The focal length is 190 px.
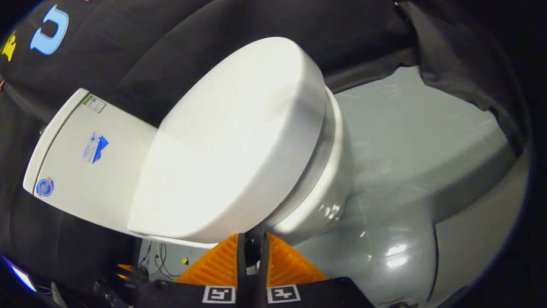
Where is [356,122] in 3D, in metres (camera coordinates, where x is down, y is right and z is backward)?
(-0.120, 0.276, -0.596)

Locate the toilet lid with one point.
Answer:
(235, 144)

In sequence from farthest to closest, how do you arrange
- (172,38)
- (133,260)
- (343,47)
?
(133,260), (343,47), (172,38)

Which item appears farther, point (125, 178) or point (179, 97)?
point (179, 97)

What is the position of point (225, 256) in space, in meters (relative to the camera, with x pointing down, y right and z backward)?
(0.067, -0.026, -0.094)

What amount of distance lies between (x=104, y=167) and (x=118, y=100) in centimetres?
52.1

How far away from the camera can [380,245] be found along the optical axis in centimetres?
36.0

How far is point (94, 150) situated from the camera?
32.6 cm

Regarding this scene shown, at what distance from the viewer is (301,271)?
80 mm

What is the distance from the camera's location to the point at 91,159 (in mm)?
312

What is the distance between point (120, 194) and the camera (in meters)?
0.355

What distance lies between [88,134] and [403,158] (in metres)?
0.832

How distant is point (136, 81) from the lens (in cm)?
58.6

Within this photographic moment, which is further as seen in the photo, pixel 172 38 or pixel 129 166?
pixel 172 38

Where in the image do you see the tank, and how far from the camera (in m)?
(91, 166), 0.307 m

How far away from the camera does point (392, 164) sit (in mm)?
456

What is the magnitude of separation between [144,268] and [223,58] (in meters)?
1.542

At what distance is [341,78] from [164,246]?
4.259 ft

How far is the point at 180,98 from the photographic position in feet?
2.301
